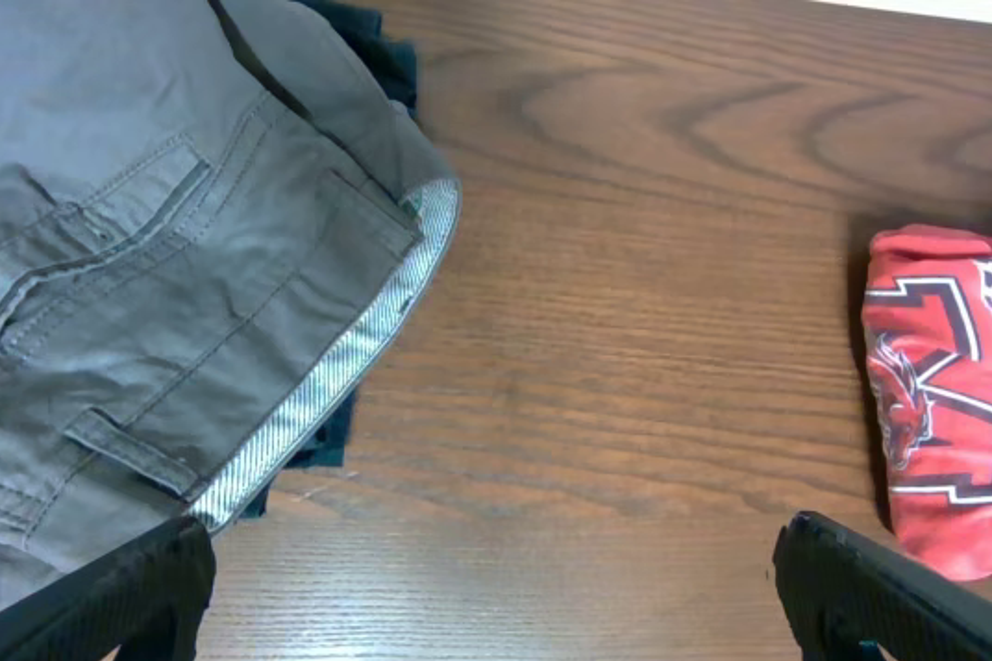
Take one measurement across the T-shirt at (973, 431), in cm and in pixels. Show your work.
True span ≈ 19.0 cm
Edges: (973, 234), (973, 578)
Span in pixels = 578 - 234 = 344 px
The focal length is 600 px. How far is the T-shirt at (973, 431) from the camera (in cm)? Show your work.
Depth = focal length * true span / span in pixels = 600 * 19.0 / 344 = 33.1 cm
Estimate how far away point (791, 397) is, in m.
0.38
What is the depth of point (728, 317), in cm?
38.3
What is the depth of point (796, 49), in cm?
41.6
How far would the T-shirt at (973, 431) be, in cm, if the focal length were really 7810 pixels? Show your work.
Depth = focal length * true span / span in pixels = 7810 * 19.0 / 344 = 431.4 cm
